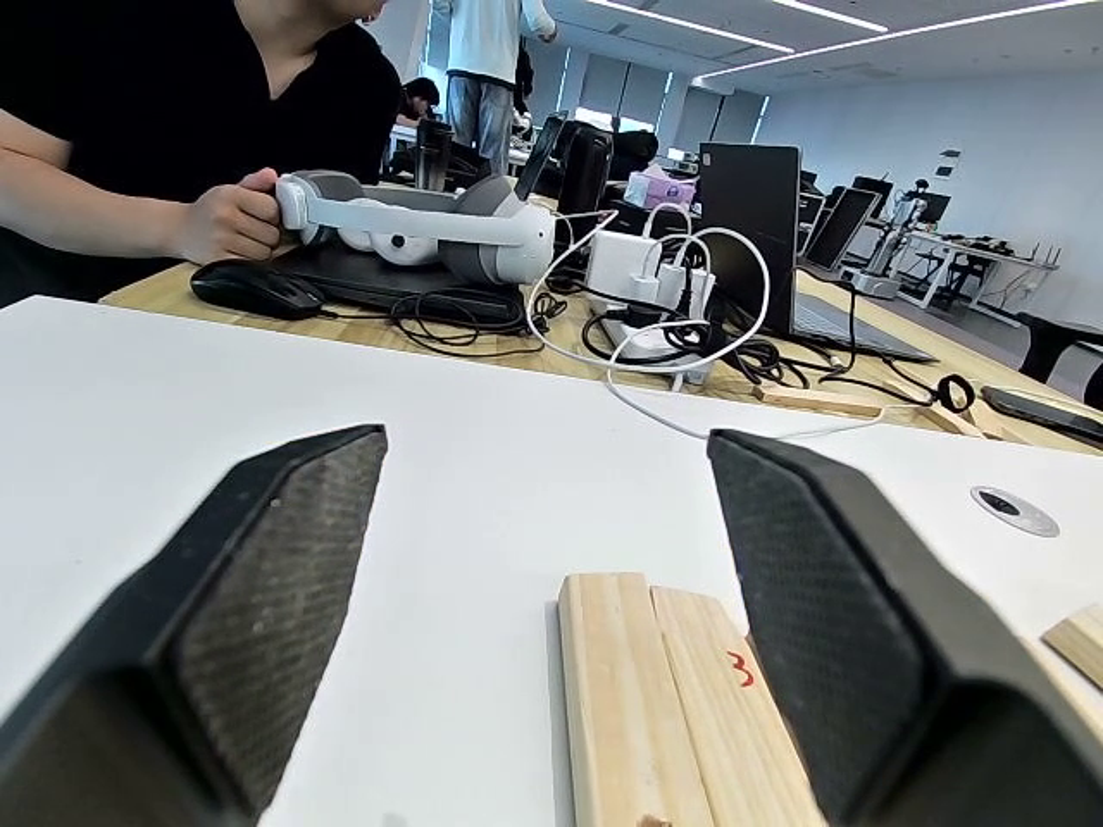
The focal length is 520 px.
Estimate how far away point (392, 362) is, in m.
0.434
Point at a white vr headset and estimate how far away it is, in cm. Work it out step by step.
Position in the image: (492, 236)
Opposite edges: (284, 223), (554, 232)
Size in pixels = √((554 - 284)² + (232 - 223)²) = 270 px
Physical size ≈ 27.9 cm
Distance from the camera = focal length × physical size / size in pixels = 520 × 27.9 / 270 = 53.7 cm
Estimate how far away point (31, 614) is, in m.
0.188
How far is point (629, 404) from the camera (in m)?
0.449
